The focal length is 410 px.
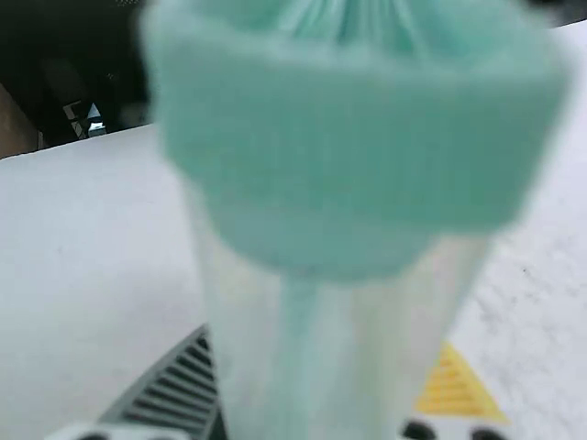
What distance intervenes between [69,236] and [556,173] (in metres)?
0.39

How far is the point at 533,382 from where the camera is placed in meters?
0.22

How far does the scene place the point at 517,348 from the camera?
0.769 ft

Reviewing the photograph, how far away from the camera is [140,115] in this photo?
1.949 ft

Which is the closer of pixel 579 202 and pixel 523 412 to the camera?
pixel 523 412

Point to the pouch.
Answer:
(348, 165)

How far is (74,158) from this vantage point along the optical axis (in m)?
0.40

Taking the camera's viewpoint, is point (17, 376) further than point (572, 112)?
No

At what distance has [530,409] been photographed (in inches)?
8.30

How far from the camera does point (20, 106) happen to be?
110.7cm

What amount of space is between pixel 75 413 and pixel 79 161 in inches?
9.71

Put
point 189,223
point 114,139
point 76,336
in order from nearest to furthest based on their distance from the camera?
point 76,336, point 189,223, point 114,139

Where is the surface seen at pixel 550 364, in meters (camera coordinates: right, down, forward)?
(0.141, 0.080, 0.227)

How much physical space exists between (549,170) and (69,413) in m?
0.37

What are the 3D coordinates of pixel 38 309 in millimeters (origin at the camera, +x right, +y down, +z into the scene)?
(-171, 61, 279)

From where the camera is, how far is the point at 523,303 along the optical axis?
9.99 inches

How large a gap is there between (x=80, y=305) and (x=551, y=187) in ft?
1.16

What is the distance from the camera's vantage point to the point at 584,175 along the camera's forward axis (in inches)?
12.89
